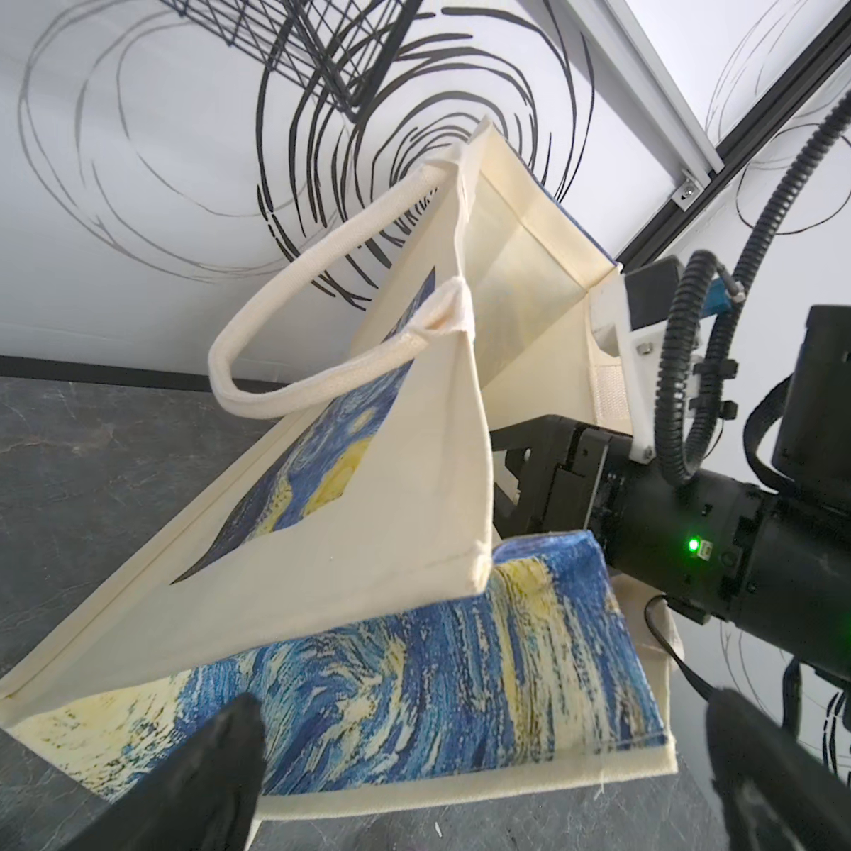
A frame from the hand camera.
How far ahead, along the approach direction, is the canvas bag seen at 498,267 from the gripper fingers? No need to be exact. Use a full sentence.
The along-axis distance from the fingertips to the canvas bag seen at 498,267 works out to 36 cm.
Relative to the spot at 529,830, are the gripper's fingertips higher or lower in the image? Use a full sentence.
In the image, the gripper's fingertips appear higher than the spot at 529,830.
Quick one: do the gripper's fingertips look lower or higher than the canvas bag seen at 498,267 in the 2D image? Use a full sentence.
In the 2D image, the gripper's fingertips appear lower than the canvas bag seen at 498,267.
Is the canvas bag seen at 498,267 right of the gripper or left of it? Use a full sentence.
In this image, the canvas bag seen at 498,267 sits on the gripper's right.
